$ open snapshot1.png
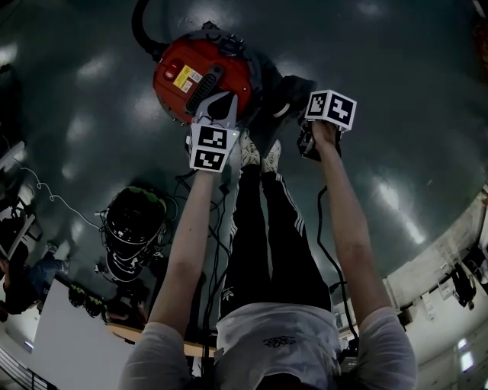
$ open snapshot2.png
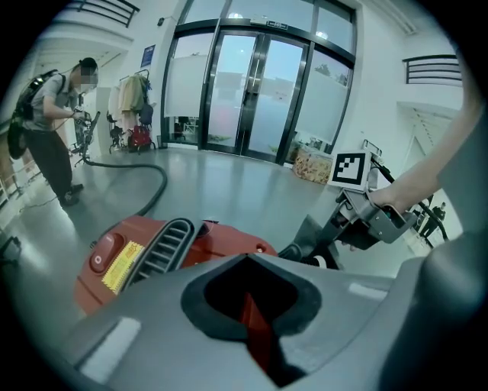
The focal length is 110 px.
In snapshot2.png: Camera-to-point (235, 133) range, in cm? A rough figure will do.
191cm
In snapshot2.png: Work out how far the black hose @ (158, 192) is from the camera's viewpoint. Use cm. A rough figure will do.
79cm
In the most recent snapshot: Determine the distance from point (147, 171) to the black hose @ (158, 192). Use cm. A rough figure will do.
59cm
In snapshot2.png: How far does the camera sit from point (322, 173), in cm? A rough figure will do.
168cm
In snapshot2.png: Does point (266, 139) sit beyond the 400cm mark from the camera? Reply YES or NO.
NO
